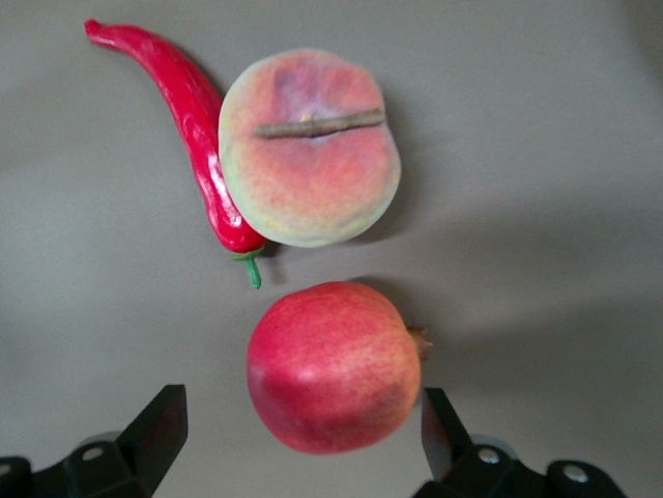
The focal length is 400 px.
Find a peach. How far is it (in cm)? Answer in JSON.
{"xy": [312, 161], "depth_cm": 14.8}
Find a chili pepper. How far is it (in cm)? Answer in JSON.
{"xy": [192, 98], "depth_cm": 20.3}
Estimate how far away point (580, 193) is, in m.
0.191
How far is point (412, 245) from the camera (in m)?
0.212
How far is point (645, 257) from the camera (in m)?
0.189
